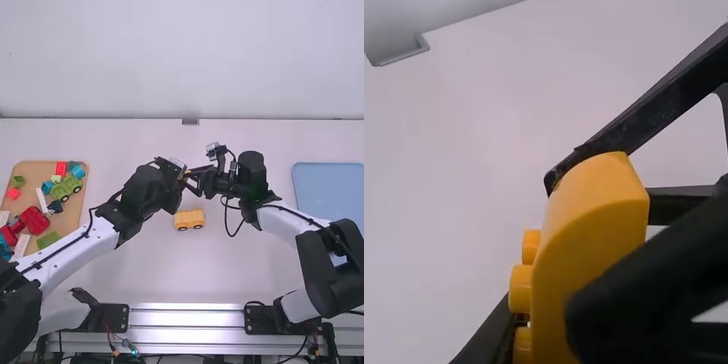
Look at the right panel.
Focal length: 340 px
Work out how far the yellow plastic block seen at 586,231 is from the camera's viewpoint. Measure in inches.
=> 2.4 in
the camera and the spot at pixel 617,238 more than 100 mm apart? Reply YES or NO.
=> NO
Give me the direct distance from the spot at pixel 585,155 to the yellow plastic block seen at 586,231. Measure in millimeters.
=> 38 mm
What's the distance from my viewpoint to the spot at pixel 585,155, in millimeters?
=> 94 mm
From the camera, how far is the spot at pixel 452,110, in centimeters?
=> 35.9 cm
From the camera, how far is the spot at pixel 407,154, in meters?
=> 0.331 m
